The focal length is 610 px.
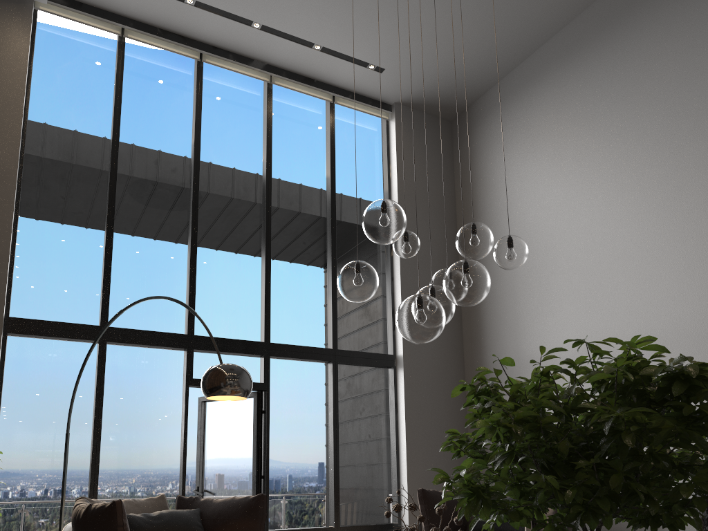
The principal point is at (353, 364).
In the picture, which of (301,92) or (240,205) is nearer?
(240,205)

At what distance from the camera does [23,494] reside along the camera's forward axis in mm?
5497

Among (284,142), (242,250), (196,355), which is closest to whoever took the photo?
(196,355)

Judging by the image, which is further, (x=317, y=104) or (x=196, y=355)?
(x=317, y=104)

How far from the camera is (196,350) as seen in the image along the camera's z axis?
21.2 feet

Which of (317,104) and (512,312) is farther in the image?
(317,104)

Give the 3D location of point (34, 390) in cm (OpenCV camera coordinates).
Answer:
(-301, 25, 569)

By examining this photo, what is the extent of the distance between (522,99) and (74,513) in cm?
665

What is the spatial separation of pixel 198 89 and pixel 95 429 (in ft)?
13.1

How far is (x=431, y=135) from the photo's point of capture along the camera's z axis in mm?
8347

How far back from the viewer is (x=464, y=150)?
326 inches

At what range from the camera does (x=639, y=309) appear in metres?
5.71

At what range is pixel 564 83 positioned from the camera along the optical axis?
676 cm

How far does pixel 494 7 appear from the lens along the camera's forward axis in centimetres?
652

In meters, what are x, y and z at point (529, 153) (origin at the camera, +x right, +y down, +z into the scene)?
(2.08, -2.48, 7.15)

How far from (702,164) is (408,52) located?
143 inches

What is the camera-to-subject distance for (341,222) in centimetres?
769

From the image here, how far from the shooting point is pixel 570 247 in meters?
6.51

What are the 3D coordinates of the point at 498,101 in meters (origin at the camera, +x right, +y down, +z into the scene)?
(1.85, -3.34, 7.72)

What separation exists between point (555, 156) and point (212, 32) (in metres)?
4.10

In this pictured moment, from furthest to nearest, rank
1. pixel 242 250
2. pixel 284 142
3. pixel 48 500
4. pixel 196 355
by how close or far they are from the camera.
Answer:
pixel 284 142 > pixel 242 250 > pixel 196 355 > pixel 48 500

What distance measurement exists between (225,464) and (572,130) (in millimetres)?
5317

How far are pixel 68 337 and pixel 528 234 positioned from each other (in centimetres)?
510
